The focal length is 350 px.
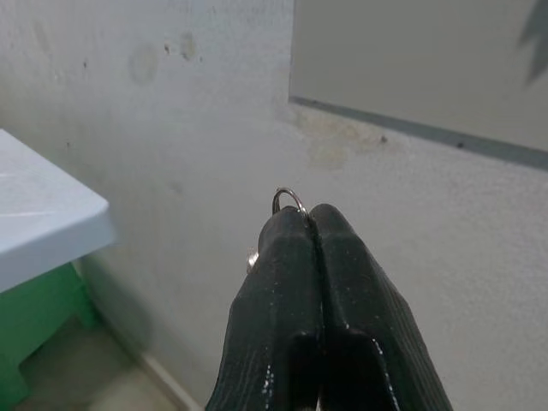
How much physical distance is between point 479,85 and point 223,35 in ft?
0.76

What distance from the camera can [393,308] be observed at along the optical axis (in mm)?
62

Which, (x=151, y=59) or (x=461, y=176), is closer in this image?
(x=461, y=176)

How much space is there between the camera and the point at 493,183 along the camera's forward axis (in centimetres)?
22.3

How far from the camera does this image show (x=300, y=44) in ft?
0.93

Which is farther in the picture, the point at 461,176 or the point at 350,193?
the point at 350,193

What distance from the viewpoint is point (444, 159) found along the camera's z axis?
9.39 inches

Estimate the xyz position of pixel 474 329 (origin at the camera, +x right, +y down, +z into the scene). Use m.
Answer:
(0.154, 0.098, 0.269)

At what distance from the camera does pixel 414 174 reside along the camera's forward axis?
257mm

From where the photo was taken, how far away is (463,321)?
0.895 ft

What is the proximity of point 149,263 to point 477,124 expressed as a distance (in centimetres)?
62.4

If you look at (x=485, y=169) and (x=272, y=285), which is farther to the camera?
(x=485, y=169)

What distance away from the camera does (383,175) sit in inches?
10.86

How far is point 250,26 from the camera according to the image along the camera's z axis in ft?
1.02

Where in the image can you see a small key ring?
(290, 197)

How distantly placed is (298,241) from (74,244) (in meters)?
0.34

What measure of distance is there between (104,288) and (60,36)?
2.061ft

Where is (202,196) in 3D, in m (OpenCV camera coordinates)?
(-0.093, -0.006, 0.472)
